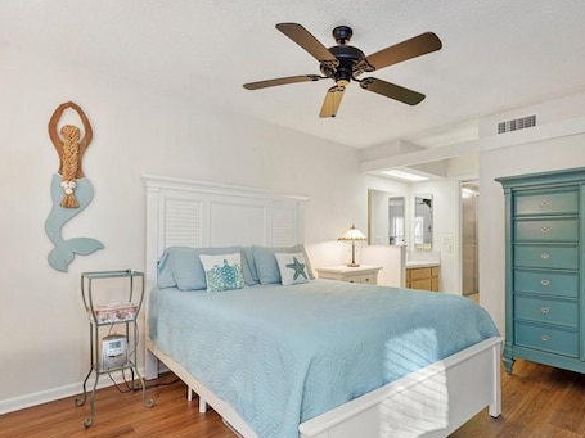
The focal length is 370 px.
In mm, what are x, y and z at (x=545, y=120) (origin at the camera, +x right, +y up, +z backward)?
(2404, 937, -3319)

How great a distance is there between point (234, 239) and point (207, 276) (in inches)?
30.0

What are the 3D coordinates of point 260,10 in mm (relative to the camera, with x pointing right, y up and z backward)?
(-168, 1183, -2217)

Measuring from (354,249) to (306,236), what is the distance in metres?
0.80

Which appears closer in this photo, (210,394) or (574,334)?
(210,394)

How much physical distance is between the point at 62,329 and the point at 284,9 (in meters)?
2.72

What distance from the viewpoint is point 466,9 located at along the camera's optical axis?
2051 mm

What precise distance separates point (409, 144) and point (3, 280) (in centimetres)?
442

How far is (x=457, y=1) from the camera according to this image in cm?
200

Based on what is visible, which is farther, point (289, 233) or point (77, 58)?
point (289, 233)

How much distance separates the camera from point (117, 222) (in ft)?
10.6

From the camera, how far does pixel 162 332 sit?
113 inches

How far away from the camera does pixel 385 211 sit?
622 centimetres

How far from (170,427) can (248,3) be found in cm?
256

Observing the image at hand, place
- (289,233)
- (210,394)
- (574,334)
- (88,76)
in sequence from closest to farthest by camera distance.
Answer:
1. (210,394)
2. (574,334)
3. (88,76)
4. (289,233)

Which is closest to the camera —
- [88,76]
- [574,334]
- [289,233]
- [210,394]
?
[210,394]

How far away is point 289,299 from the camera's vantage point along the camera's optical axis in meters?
2.47

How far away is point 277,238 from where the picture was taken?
4096mm

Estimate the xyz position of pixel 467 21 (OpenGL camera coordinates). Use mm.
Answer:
(1043, 1170, -2154)

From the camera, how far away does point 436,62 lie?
8.77 feet

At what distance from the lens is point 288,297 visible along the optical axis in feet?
8.46

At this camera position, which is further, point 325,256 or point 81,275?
point 325,256

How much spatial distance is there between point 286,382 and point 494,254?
302cm
